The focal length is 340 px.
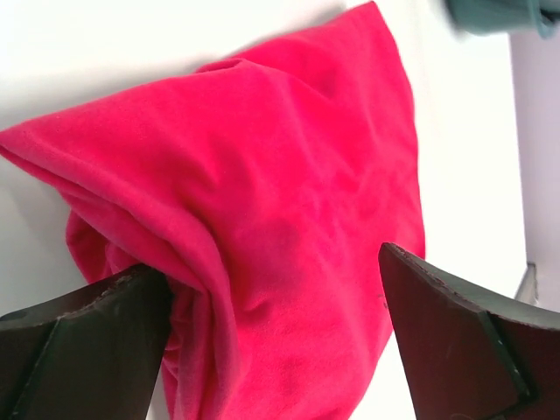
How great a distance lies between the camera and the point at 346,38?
196mm

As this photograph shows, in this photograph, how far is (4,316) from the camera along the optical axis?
7.5 centimetres

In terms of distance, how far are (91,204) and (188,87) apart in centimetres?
5.2

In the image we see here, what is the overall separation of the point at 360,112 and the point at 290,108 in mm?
58

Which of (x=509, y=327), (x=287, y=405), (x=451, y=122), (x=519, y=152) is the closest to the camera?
(x=509, y=327)

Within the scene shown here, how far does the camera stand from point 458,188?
0.404m

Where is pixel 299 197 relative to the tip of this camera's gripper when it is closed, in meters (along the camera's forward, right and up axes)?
(0.003, 0.009, 0.025)

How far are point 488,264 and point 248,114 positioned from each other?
0.493 meters

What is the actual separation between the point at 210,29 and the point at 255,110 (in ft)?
0.193

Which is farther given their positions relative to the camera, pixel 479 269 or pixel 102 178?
pixel 479 269

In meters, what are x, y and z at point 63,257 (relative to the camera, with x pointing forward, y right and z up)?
(0.122, -0.079, -0.016)

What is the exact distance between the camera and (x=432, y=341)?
0.098 metres

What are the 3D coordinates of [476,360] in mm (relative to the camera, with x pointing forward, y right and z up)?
(76, 43, -33)

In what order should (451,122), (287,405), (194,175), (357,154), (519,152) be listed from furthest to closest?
(519,152) → (451,122) → (357,154) → (287,405) → (194,175)

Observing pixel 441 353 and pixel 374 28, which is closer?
pixel 441 353

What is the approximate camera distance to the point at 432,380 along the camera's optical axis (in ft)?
0.322

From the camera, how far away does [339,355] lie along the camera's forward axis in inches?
6.72

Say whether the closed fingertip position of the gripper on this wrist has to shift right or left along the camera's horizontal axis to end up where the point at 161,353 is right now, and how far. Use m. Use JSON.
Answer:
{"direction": "left", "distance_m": 0.042}

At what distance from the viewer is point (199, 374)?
11.9 cm

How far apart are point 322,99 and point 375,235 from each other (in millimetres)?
92

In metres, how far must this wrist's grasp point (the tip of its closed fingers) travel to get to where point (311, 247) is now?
0.015

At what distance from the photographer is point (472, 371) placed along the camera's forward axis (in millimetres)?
77

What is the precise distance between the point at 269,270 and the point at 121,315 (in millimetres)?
59

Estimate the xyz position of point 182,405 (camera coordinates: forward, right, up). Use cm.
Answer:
(12.0, -3.6, -6.8)

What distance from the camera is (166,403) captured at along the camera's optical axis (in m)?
0.138

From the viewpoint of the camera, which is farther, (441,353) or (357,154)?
(357,154)

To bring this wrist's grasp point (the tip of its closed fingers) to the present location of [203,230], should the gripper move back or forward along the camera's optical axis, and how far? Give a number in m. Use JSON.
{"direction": "back", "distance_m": 0.032}
